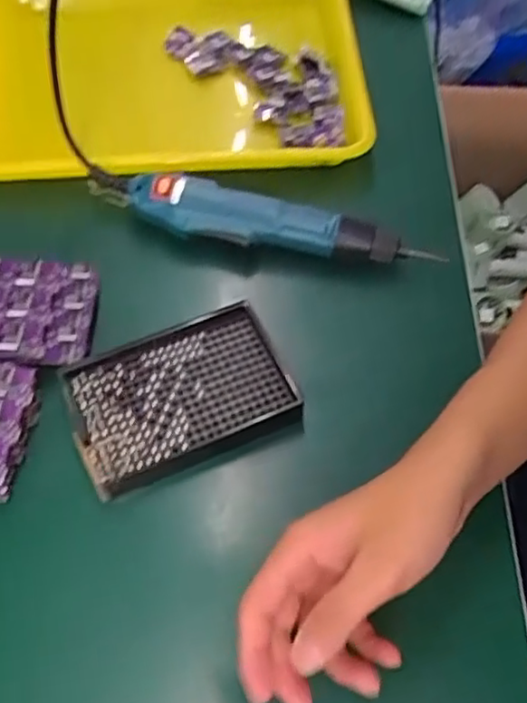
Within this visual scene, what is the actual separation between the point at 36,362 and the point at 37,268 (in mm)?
66

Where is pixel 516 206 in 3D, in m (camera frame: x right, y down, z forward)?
(0.420, -0.238, 1.130)

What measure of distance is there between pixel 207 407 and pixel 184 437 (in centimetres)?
2.5

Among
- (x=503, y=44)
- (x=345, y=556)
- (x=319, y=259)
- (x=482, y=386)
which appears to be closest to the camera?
(x=345, y=556)

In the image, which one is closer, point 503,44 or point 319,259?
point 319,259

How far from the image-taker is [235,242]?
19.29 inches

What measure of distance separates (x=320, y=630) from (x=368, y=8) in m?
0.70

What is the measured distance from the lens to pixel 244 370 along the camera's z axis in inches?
17.14

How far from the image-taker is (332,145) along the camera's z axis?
0.55 meters

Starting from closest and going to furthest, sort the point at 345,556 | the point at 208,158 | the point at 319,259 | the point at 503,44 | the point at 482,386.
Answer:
the point at 345,556 < the point at 482,386 < the point at 319,259 < the point at 208,158 < the point at 503,44

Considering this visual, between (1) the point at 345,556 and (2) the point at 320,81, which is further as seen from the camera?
(2) the point at 320,81

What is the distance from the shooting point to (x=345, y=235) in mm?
482

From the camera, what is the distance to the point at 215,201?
487 mm

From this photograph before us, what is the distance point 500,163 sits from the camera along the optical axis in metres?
1.05

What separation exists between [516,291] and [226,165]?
71.3 cm

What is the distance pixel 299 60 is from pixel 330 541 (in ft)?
1.42

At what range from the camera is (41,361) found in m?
0.43

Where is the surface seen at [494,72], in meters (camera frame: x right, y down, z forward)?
(0.373, -0.446, 1.119)

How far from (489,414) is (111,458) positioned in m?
0.22

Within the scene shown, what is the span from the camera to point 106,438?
410 millimetres

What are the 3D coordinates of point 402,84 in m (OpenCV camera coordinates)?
(0.170, -0.325, 0.848)

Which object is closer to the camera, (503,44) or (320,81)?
(320,81)

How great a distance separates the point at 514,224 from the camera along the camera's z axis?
1.12m
